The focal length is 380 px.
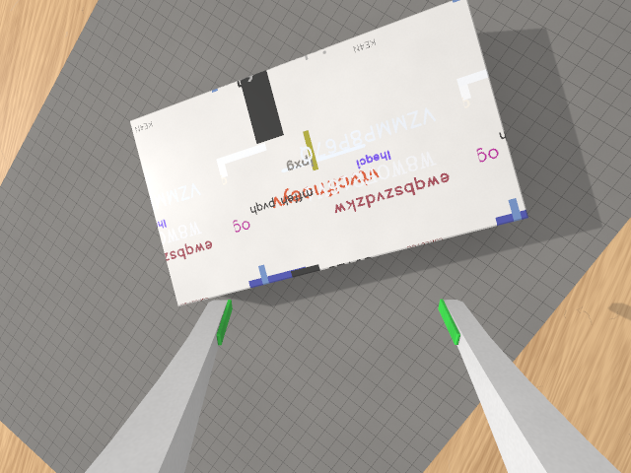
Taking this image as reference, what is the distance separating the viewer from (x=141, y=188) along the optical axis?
0.932 ft

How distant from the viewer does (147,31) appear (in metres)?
0.279

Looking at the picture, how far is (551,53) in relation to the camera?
22.7 cm

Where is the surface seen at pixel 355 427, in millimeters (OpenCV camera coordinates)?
(27, 131, 258)

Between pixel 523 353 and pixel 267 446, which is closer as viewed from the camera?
pixel 523 353

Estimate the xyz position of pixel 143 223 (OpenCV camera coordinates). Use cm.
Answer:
(-13.0, -1.0, 28.5)

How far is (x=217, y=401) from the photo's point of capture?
10.93 inches

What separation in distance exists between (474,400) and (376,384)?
63mm

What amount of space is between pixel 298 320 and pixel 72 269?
0.187 metres

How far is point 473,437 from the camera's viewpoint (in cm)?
24.4

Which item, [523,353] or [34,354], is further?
[34,354]

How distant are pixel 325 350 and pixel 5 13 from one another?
36.8 centimetres

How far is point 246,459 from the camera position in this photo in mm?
274

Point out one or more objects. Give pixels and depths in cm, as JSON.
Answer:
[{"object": "box", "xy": [330, 159], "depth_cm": 21.2}]

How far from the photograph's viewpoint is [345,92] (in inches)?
8.25

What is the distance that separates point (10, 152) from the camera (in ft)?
1.005

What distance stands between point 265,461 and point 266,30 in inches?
12.09
